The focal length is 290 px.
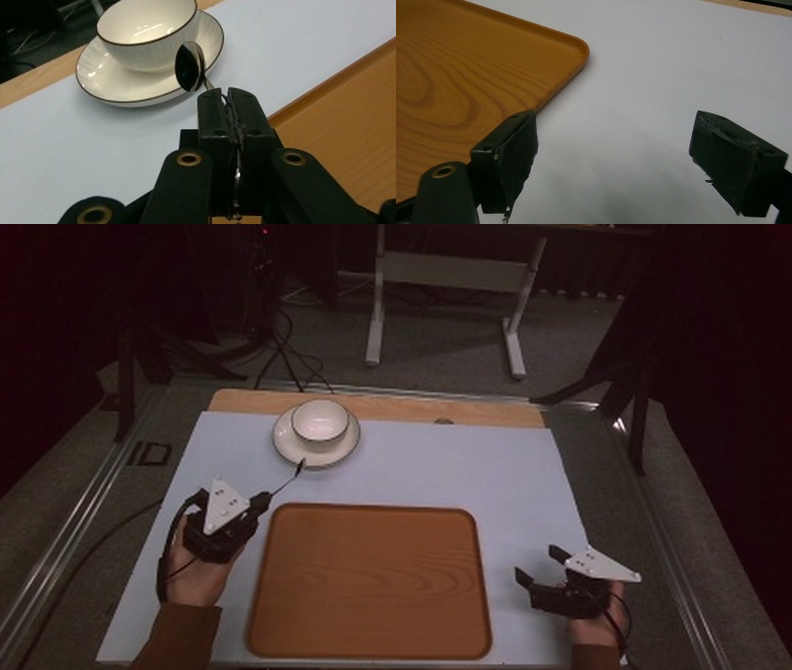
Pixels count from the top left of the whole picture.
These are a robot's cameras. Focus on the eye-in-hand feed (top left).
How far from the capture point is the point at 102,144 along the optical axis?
0.300 metres

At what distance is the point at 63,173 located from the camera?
0.931 feet

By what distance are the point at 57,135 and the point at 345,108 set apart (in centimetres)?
29.9

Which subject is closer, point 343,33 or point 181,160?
point 181,160

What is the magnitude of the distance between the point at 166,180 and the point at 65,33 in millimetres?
1882

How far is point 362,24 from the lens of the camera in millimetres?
350

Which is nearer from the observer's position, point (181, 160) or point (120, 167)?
point (181, 160)

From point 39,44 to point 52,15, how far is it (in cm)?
28.6

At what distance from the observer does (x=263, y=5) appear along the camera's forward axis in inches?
16.41

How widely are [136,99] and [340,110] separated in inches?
8.14

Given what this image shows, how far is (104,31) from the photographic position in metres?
0.323

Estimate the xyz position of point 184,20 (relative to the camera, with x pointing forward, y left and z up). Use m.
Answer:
(0.342, 0.016, 0.109)

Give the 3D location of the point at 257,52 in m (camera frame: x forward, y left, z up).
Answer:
(0.350, -0.073, 0.072)

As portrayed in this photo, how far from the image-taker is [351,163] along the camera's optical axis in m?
0.234

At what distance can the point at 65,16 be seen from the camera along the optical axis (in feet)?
5.959

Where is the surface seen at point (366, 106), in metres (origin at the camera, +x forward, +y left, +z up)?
(0.267, -0.156, 0.006)

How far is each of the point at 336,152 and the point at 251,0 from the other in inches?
10.97

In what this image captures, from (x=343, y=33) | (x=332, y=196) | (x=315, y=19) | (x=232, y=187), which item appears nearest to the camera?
(x=332, y=196)

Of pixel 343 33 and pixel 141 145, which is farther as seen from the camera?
pixel 343 33

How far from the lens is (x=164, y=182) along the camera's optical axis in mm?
66

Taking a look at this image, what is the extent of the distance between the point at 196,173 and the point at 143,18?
12.85 inches

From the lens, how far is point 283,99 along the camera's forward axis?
29.5cm

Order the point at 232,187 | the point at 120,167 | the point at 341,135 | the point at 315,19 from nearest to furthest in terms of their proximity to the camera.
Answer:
1. the point at 232,187
2. the point at 341,135
3. the point at 120,167
4. the point at 315,19
